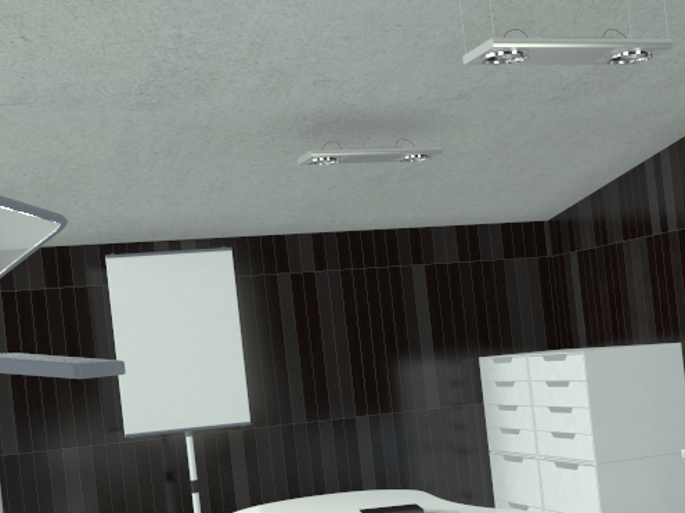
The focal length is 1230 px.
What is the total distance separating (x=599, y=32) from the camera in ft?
15.7

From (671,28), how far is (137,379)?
3246 millimetres

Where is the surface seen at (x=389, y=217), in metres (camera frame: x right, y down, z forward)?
(0.27, -0.22, 7.14)

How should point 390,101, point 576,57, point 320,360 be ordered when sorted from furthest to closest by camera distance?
point 320,360, point 390,101, point 576,57

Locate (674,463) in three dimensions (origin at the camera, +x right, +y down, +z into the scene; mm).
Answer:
(1744, 1088, 6326)

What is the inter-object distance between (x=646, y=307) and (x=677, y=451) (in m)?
0.83

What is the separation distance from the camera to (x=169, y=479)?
6824 mm

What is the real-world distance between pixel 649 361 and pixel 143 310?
2.67m

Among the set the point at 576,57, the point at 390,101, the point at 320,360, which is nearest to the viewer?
the point at 576,57

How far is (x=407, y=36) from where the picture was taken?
4.58 metres

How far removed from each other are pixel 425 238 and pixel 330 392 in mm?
1112

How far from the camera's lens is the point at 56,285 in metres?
6.74

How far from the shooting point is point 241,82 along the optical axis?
4.80 m

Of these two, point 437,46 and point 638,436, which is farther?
point 638,436

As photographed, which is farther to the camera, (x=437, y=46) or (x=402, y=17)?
(x=437, y=46)

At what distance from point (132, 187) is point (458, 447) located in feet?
8.85

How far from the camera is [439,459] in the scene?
24.1 feet

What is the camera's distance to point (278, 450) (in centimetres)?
704

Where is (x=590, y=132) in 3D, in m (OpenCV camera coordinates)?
(1.21, -0.61, 6.02)

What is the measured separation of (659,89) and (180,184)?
228cm

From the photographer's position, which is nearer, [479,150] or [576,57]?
[576,57]

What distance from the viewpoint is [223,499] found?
22.7 ft

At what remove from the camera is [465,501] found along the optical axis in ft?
24.2
